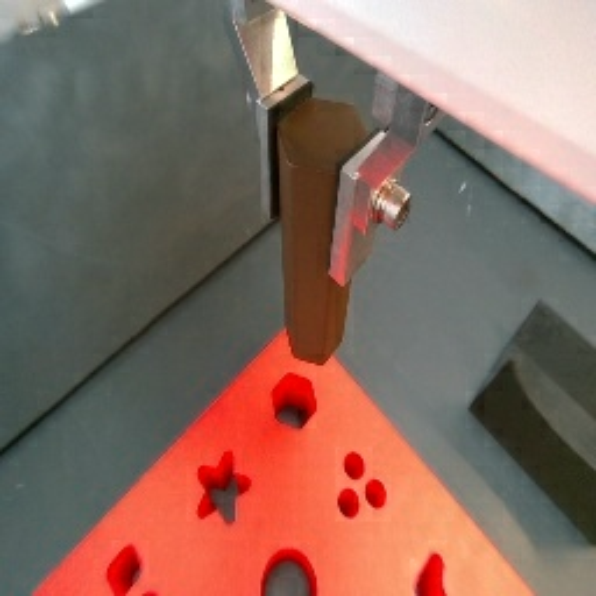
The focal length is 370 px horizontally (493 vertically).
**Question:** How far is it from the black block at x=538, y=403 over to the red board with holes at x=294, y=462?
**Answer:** About 238 millimetres apart.

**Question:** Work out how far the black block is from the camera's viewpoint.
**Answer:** Close to 334 millimetres.

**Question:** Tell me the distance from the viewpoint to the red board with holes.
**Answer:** I'd estimate 262 millimetres.

